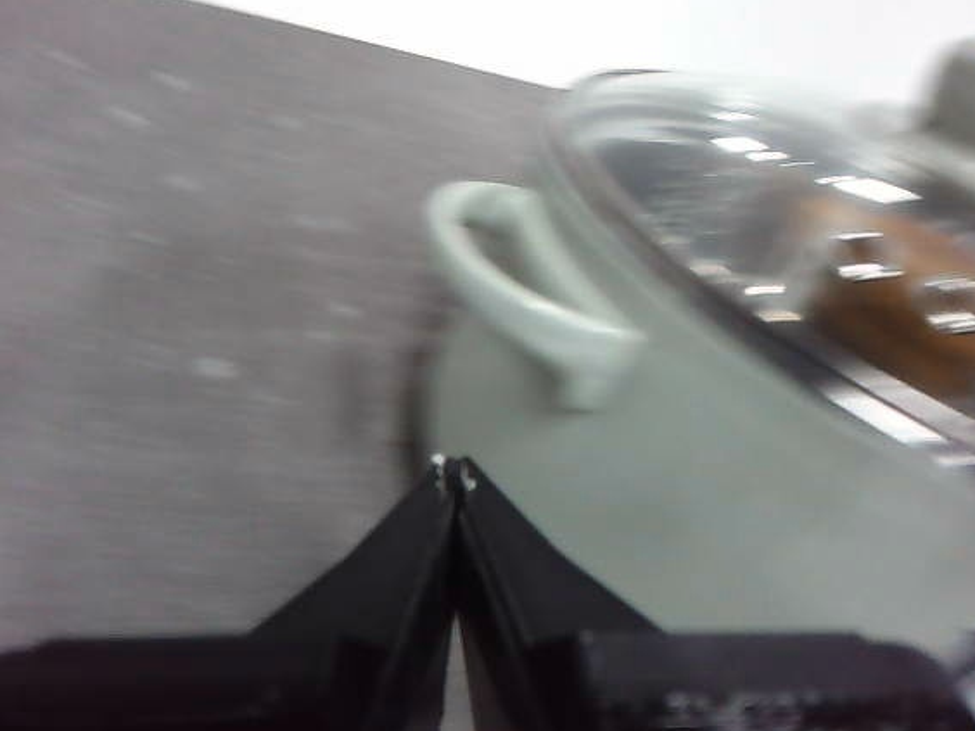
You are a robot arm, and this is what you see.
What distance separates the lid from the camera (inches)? ~7.3 inches
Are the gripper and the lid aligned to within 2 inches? no
